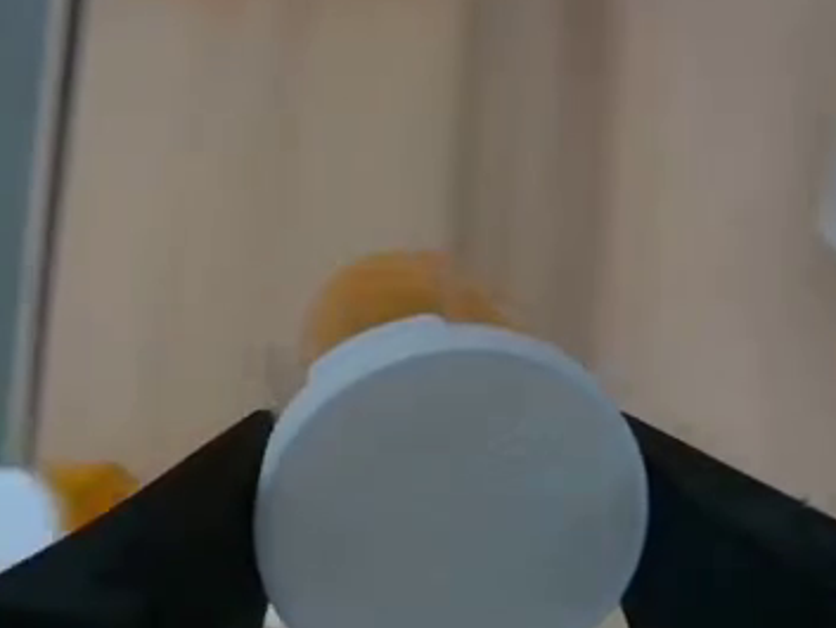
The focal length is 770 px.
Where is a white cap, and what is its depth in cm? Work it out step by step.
Location: (451, 517)
Endpoints: (256, 505), (645, 505)
Size in the image = 645 - 256 = 389 px
Actual size ≈ 4.2 cm
Depth = focal length * actual size / size in the image = 770 * 4.2 / 389 = 8.3 cm
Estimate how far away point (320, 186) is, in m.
0.351
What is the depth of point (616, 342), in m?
0.362
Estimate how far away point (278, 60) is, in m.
0.360
